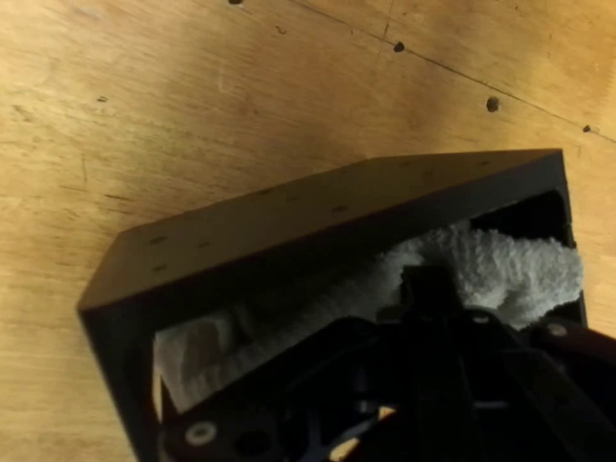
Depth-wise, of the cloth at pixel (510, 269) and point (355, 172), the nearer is the cloth at pixel (510, 269).
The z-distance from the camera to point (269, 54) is 0.237 m.
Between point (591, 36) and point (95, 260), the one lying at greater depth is point (591, 36).
